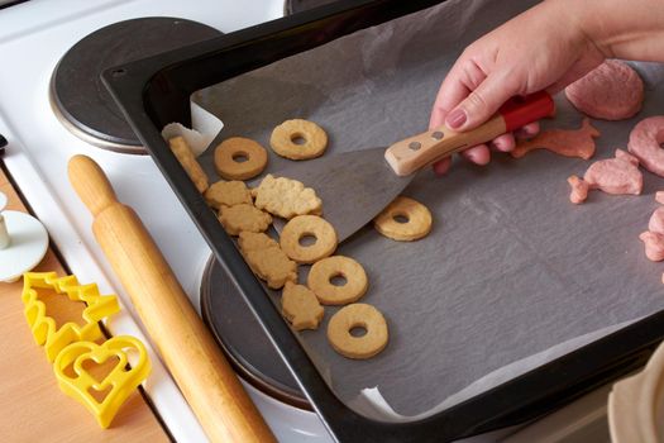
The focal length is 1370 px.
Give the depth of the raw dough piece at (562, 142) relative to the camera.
105.5 centimetres
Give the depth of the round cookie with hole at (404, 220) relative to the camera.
101.3 centimetres
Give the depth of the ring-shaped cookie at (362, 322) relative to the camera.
94.0 centimetres
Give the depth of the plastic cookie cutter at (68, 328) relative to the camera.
91.3 centimetres
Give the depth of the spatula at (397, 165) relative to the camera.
101.1 centimetres
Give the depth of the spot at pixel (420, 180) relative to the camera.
103.7 centimetres
